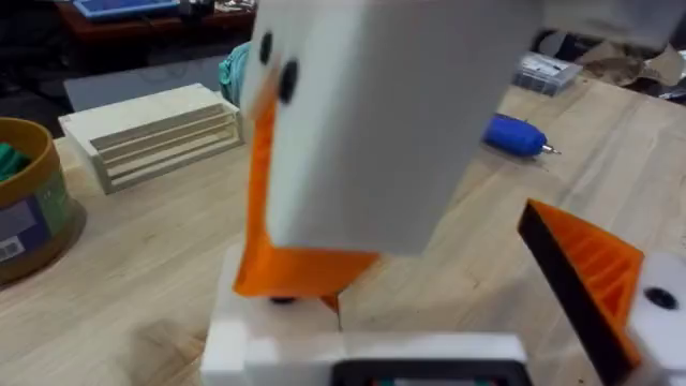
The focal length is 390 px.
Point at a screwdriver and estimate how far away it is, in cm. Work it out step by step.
Position in the image: (512, 135)
Edge pixels: (517, 154), (530, 125)
Apparent size = √((530 − 517)² + (154 − 125)²) = 32 px
Physical size ≈ 4.3 cm
Depth = focal length × physical size / apparent size = 390 × 4.3 / 32 = 52.4 cm
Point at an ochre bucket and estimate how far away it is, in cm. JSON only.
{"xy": [36, 204], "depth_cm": 32.1}
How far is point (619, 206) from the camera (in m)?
0.487
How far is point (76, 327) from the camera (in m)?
0.311
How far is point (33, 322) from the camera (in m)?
0.312
